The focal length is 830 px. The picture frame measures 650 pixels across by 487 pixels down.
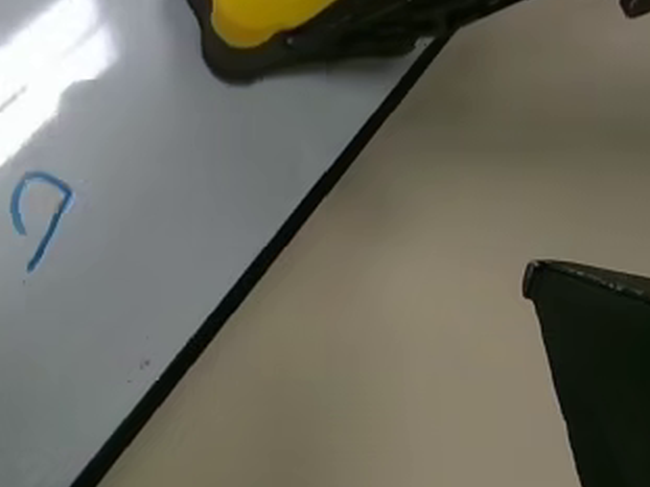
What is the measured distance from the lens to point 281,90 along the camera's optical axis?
22.8 cm

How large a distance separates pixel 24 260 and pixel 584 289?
0.394ft

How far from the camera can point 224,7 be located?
8.10 inches

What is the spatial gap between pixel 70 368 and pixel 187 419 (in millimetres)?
32

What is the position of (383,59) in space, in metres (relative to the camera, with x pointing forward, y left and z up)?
(0.253, -0.017, 0.055)

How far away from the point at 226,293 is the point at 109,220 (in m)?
0.034

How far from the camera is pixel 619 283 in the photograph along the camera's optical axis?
0.092 meters

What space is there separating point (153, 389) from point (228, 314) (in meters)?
0.028

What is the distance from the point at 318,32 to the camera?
0.211 metres

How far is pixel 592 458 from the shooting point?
94mm

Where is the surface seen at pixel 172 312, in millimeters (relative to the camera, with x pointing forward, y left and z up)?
(191, 36, -16)

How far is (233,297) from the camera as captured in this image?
0.203 meters

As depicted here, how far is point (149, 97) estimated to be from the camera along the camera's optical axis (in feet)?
0.670

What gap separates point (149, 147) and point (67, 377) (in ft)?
0.199

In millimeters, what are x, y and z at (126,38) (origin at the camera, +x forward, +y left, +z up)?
(205, 51, 53)

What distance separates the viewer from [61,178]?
0.603ft

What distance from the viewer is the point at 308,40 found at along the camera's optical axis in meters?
0.212

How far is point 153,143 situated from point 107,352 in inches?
2.13
